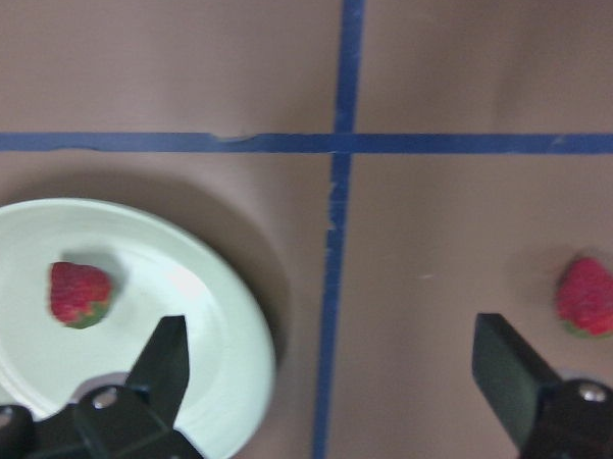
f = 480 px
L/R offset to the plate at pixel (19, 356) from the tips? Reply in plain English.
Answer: My estimate is 17.8 centimeters to the left.
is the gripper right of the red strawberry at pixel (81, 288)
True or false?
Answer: True
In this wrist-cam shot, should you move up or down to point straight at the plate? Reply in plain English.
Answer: Shift down, then it points at the plate.
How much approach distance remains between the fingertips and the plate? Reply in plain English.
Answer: 10.9 centimeters more.
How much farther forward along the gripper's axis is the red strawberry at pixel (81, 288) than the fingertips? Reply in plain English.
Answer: The red strawberry at pixel (81, 288) is 7.8 centimeters ahead.
